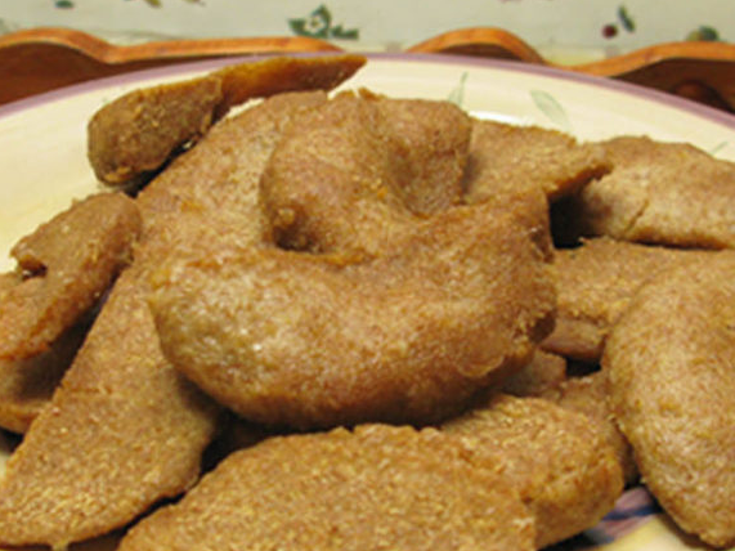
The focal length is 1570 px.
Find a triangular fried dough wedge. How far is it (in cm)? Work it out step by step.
Location: (126, 366)
Edges: (49, 543), (281, 95)
Apparent size = √((281 − 49)² + (543 − 95)²) = 505 px
Real size ≈ 10.5 cm
Distance = focal length × real size / apparent size = 1570 × 10.5 / 505 = 32.6 cm
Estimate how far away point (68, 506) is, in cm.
31.5
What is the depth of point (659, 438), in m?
0.325
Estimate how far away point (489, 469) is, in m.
0.306
